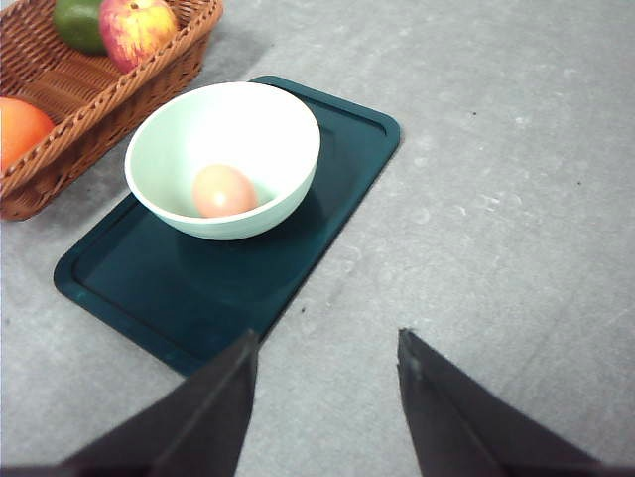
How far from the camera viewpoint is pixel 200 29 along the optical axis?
0.397 meters

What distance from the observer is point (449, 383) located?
9.3 centimetres

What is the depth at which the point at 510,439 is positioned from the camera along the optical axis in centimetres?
7.3

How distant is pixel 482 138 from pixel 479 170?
1.45 inches

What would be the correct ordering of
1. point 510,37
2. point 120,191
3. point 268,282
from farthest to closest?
1. point 510,37
2. point 120,191
3. point 268,282

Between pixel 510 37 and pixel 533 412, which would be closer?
pixel 533 412

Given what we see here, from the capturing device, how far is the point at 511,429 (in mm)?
76

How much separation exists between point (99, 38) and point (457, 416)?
0.483 m

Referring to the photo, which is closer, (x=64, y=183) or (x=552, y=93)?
(x=64, y=183)

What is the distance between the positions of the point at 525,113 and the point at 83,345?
0.396 metres

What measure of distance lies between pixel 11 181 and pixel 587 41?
52.3cm

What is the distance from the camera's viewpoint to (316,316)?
30.4 cm

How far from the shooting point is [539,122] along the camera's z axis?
0.394 m

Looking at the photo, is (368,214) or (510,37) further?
(510,37)

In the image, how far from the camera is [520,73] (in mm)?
432

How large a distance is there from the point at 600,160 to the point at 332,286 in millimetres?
244

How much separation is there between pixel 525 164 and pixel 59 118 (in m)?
0.419

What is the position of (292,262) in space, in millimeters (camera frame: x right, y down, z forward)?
(-24, 18, 322)

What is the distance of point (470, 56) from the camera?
0.451m

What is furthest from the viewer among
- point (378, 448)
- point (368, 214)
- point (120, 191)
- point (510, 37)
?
point (510, 37)

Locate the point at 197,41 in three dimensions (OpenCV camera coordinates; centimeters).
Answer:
(-11.7, -17.8, 41.1)

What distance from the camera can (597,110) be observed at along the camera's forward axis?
15.66 inches

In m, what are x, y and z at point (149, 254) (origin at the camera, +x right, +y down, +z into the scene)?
(-0.131, 0.013, 0.333)
